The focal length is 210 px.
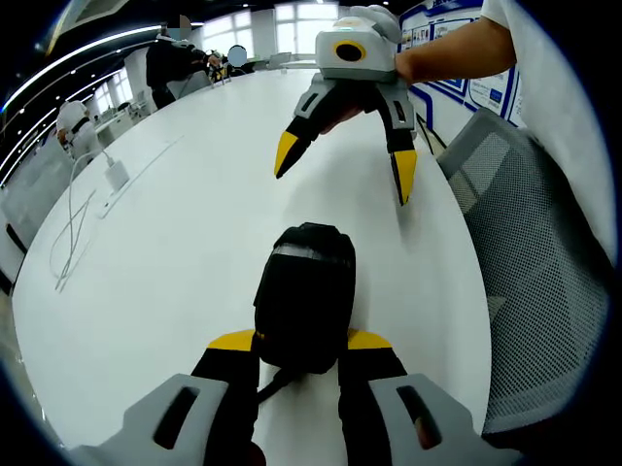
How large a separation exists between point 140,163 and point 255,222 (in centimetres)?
39.1

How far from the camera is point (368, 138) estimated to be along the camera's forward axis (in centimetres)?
35.3

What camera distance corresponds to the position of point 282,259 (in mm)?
87

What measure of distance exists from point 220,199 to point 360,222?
0.569 feet

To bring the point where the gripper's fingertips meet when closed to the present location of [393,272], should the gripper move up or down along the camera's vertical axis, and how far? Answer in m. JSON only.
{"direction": "up", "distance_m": 0.025}

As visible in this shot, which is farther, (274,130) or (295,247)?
(274,130)

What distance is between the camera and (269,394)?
11.1cm

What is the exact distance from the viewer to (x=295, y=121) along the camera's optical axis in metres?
0.193

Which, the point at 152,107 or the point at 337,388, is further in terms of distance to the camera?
the point at 152,107

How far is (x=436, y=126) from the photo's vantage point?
7.192 feet

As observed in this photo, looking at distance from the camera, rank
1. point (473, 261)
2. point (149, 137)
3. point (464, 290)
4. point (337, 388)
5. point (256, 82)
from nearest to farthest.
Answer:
point (337, 388) → point (464, 290) → point (473, 261) → point (149, 137) → point (256, 82)

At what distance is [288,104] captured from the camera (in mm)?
510

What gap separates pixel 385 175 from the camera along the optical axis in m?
0.274

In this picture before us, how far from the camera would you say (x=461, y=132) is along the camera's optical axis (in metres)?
0.260

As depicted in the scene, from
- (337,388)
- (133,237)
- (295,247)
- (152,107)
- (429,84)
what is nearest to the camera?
(295,247)

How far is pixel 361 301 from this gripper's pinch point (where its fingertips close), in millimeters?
63

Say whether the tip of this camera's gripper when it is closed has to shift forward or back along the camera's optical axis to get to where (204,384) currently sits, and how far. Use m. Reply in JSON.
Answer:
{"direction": "back", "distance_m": 0.062}

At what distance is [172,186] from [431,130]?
3.351 m

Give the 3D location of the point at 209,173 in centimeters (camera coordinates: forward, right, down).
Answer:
(28.5, -14.9, -9.8)

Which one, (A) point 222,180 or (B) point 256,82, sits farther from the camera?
(B) point 256,82

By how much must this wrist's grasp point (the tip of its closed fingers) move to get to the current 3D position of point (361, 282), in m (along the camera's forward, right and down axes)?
(0.058, 0.045, -0.018)

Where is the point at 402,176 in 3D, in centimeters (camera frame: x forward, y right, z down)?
(16.4, 8.7, -5.4)

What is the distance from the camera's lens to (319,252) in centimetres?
8.9

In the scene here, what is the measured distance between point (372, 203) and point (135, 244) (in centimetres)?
30.8

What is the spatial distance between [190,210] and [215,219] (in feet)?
0.157

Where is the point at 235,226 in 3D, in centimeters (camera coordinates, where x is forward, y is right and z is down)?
(21.5, -7.6, -1.0)

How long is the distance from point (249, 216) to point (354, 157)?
19.0 centimetres
